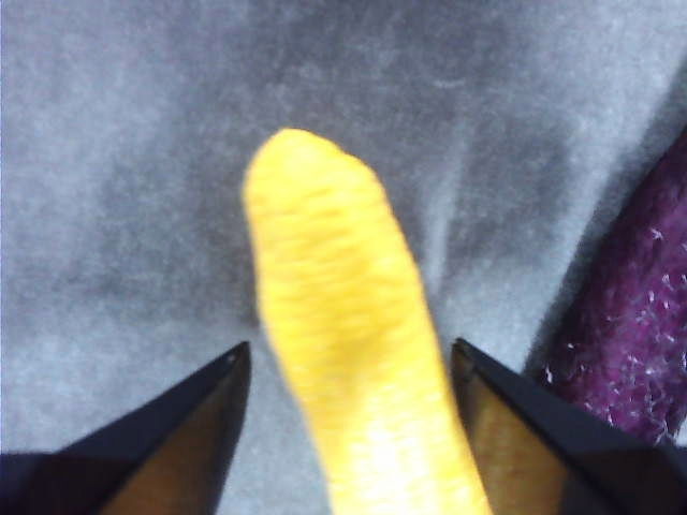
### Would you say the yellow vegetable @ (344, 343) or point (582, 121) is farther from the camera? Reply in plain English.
Between the yellow vegetable @ (344, 343) and point (582, 121), the object deeper in the scene is point (582, 121).

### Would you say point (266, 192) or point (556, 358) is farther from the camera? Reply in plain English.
Between point (266, 192) and point (556, 358), the object deeper in the scene is point (556, 358).

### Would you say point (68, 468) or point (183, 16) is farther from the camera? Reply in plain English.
Between point (68, 468) and point (183, 16), the object deeper in the scene is point (183, 16).

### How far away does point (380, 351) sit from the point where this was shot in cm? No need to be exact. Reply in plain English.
Point (380, 351) is at a depth of 11 cm.

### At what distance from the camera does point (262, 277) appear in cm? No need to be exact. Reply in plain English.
Along the camera's viewing axis, point (262, 277) is 12 cm out.

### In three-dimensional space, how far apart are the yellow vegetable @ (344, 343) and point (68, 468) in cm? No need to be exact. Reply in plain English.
Point (68, 468) lies at a distance from the yellow vegetable @ (344, 343) of about 6 cm.

